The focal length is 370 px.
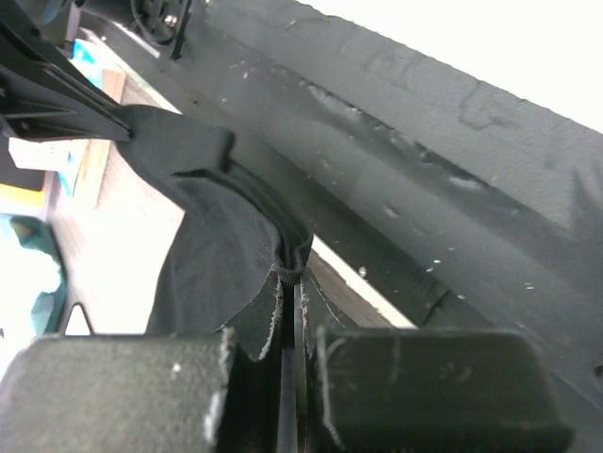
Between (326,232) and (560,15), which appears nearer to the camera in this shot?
(560,15)

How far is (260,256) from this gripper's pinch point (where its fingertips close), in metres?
0.136

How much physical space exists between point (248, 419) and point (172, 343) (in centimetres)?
3.0

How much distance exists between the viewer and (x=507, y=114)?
183mm

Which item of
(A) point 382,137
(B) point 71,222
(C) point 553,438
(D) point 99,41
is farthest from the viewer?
(B) point 71,222

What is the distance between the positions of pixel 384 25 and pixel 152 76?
29.6 centimetres

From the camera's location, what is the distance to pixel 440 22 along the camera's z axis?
20.5 centimetres

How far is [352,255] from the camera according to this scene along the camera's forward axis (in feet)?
0.813

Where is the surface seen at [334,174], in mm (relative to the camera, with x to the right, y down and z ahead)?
(22, -37, 254)

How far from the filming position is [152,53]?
16.36 inches

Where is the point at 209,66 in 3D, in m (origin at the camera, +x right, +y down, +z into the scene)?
(-0.087, -0.151, 0.344)

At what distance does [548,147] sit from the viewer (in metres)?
0.171

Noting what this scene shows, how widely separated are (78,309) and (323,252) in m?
0.502

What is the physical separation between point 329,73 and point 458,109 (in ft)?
0.317

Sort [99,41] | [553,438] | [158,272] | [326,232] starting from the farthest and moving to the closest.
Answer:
[99,41]
[158,272]
[326,232]
[553,438]

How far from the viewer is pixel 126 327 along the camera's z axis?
0.475 m

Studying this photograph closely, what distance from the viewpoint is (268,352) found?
67 millimetres

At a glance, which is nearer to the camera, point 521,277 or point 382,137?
point 521,277

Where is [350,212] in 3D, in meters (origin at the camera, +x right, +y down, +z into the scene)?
(0.032, -0.011, 0.249)

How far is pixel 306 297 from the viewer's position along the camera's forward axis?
0.110 m

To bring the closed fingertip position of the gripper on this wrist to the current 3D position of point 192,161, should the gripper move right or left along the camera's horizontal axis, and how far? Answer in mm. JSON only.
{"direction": "left", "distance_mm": 67}

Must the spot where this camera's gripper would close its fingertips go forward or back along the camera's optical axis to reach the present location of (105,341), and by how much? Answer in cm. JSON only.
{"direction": "back", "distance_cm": 11.5}

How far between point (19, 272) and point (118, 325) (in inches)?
11.11

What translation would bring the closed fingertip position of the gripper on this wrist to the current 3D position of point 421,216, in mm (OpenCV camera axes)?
(72, -25, 63)

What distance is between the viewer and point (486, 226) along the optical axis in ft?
0.622
